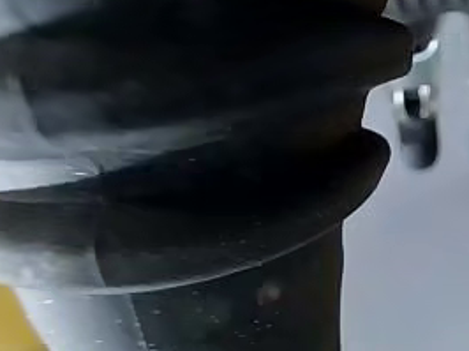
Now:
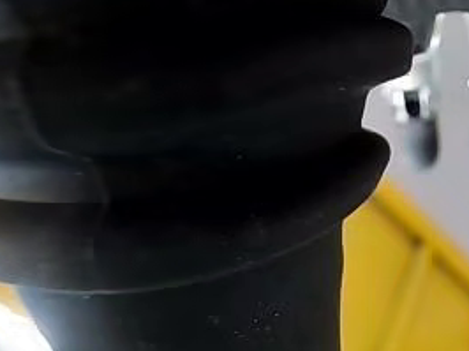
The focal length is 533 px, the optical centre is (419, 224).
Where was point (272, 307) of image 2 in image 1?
on the gripper
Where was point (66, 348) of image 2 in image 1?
on the gripper
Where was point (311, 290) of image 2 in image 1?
on the gripper
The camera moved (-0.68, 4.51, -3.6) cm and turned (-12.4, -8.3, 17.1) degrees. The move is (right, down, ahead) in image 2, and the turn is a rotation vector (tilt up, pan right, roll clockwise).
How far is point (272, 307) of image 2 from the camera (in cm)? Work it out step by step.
In image 1: it moves with the camera, so can't triangulate
Depth ≈ 6.7 cm
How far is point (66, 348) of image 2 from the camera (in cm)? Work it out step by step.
In image 1: it moves with the camera, so can't triangulate
Depth ≈ 6.6 cm
